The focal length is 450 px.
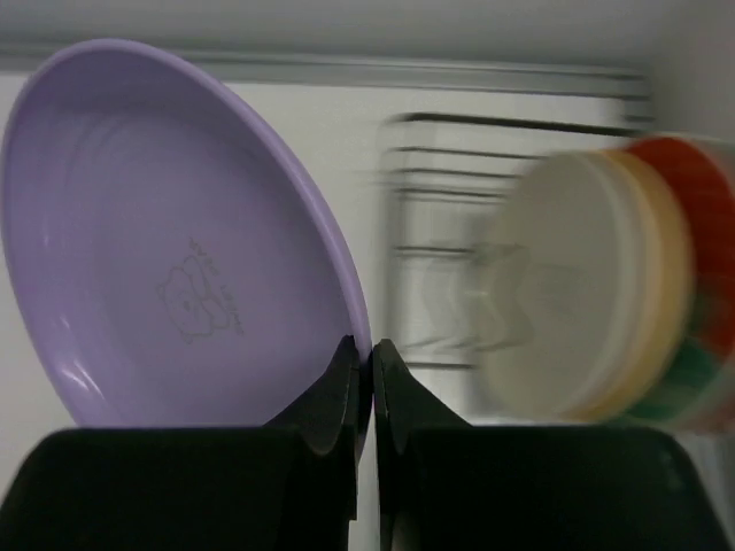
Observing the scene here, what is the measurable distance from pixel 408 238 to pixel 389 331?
0.095 m

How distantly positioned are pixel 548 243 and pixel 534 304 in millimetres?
47

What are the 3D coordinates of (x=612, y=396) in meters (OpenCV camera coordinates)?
(0.147, 0.072, 0.278)

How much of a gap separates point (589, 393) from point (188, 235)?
0.245 metres

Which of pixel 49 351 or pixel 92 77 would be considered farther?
pixel 49 351

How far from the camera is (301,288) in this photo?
0.516ft

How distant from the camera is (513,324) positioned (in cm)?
36.8

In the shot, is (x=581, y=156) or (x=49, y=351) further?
(x=581, y=156)

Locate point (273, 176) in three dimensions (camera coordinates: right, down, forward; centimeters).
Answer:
(-3.2, -3.3, 14.4)

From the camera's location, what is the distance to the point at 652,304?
0.252 meters

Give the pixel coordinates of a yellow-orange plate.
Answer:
(667, 287)

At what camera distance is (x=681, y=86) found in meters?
0.513

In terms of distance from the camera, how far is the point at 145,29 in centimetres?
48.9

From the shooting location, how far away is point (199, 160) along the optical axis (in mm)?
159

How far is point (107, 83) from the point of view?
0.153 meters

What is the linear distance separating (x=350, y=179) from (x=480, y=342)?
20.9 cm

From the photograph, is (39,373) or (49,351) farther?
(39,373)

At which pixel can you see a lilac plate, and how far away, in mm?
(172, 241), 179 mm

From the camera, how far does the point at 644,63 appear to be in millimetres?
546
